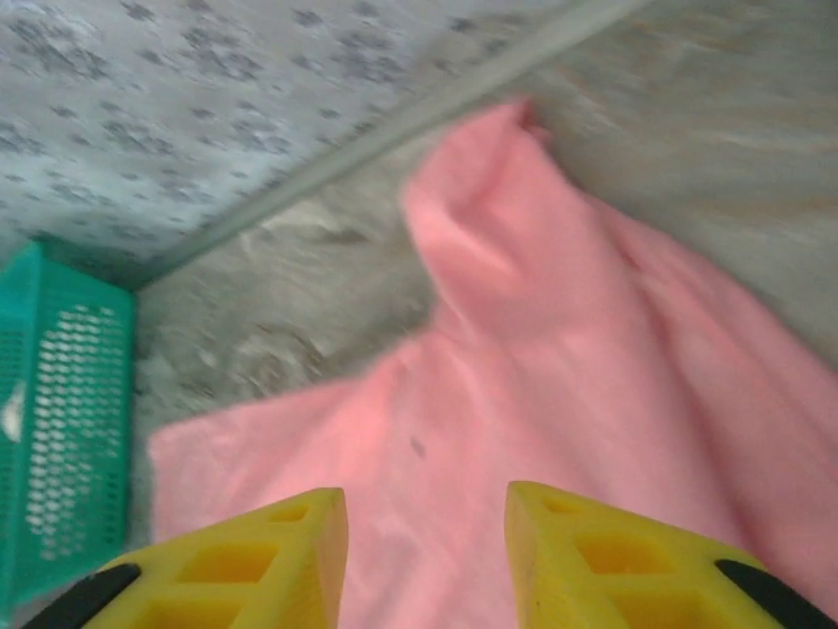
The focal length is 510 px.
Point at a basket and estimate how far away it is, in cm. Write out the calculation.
Location: (66, 321)
Edge pixels: (67, 267), (67, 581)
Apparent span = 581 - 267 = 314 px
Real span ~ 29.6 cm
Distance = focal length * real span / apparent span = 510 * 29.6 / 314 = 48.1 cm
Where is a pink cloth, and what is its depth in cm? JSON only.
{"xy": [589, 361], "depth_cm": 23.1}
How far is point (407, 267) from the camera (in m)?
0.317
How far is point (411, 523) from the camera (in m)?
0.291
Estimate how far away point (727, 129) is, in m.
0.210
